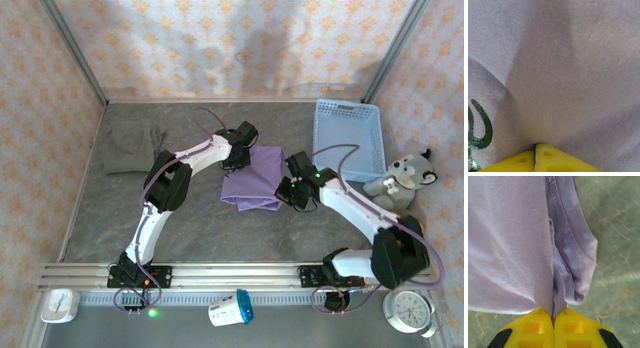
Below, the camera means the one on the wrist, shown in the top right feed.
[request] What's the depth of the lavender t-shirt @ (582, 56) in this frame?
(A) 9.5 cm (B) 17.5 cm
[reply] A
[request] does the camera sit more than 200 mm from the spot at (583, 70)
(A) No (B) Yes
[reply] A
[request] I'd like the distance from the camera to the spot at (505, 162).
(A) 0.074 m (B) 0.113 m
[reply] A
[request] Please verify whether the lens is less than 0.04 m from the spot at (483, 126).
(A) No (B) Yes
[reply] A
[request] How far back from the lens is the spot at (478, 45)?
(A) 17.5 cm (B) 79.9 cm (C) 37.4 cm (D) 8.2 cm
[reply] D
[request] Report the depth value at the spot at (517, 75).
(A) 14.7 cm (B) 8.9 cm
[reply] B
